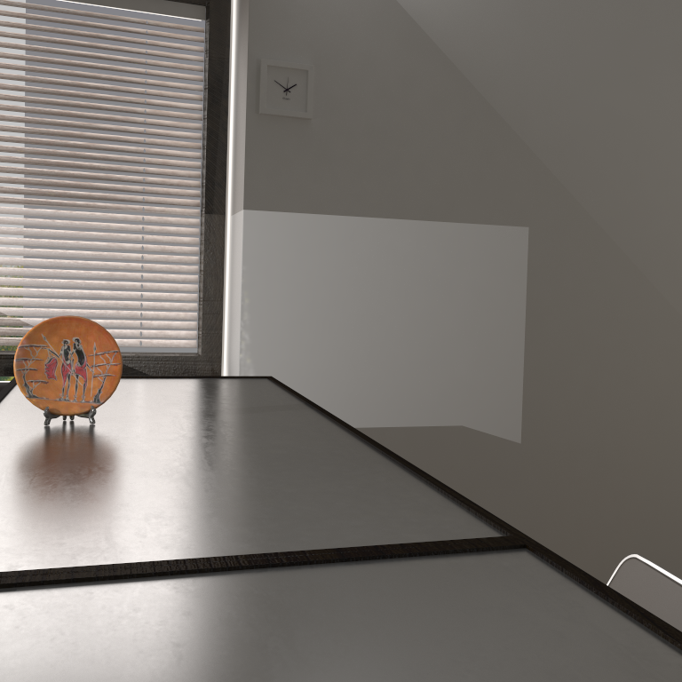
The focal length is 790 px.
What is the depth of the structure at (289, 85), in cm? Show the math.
Edges: (284, 62), (284, 116)
Real size ≈ 18.4 cm
Apparent size = 116 - 62 = 54 px
Depth = focal length · real size / apparent size = 790 · 18.4 / 54 = 269.2 cm
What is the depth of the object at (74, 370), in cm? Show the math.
Edges: (70, 315), (70, 418)
Real size ≈ 18.7 cm
Apparent size = 418 - 315 = 103 px
Depth = focal length · real size / apparent size = 790 · 18.7 / 103 = 143.4 cm
